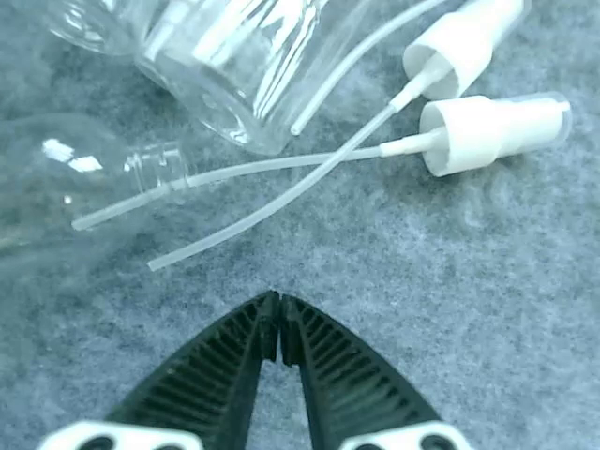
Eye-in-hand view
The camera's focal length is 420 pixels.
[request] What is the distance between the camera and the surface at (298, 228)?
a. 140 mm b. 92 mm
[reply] a
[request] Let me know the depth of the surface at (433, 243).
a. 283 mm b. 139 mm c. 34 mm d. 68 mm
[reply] b
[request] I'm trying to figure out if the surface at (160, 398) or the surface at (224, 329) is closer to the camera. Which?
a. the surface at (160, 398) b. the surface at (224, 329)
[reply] a
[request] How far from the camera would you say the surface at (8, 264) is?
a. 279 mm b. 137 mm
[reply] b
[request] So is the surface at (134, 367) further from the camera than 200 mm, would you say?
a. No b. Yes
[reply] a
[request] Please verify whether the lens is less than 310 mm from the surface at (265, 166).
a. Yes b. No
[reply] a
